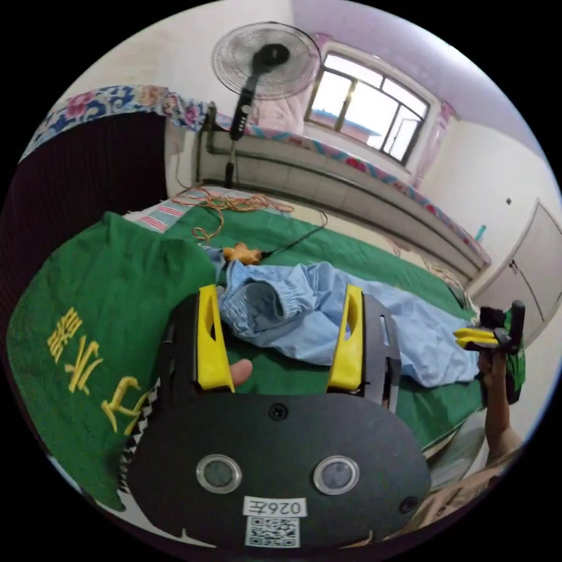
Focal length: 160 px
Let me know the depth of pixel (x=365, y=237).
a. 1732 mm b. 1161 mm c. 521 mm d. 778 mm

d. 778 mm

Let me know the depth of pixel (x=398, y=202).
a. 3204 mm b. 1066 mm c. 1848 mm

b. 1066 mm

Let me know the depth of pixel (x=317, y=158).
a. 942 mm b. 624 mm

a. 942 mm

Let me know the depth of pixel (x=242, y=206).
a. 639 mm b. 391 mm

a. 639 mm

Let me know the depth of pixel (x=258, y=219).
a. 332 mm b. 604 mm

b. 604 mm

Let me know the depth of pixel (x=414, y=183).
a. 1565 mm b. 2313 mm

b. 2313 mm

